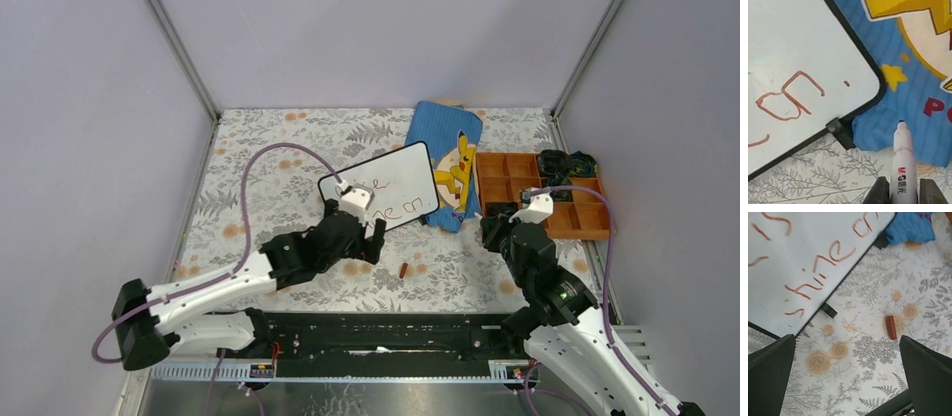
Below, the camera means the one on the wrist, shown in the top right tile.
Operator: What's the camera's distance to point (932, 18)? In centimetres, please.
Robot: Its depth is about 40.4 cm.
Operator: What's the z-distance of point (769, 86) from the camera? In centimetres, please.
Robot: Approximately 35.7 cm.
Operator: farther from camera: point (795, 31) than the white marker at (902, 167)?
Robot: yes
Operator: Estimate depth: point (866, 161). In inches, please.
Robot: Point (866, 161) sits about 15.0 in away.
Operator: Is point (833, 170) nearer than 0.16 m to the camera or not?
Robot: no
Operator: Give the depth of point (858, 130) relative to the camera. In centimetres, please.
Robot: 35.7 cm, roughly.
